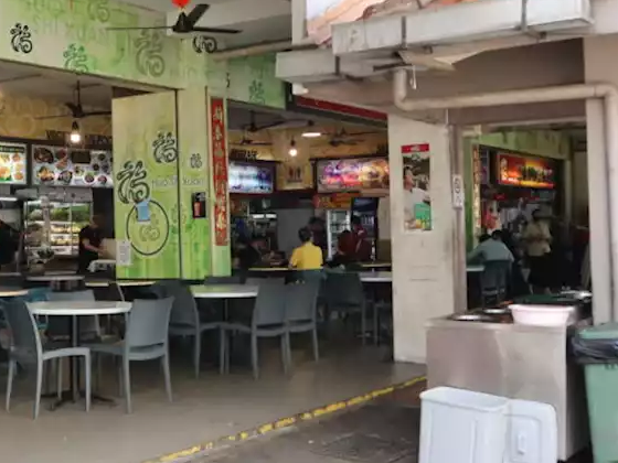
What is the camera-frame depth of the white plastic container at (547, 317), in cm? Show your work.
Edges: (510, 314), (577, 317)
Physical size parallel to the image plane ≈ 40.8 cm
Apparent size = √((577 − 510)² + (317 − 314)²) = 67 px
Focal length ≈ 900 px
Distance from the camera = focal length × physical size / apparent size = 900 × 40.8 / 67 = 548.1 cm
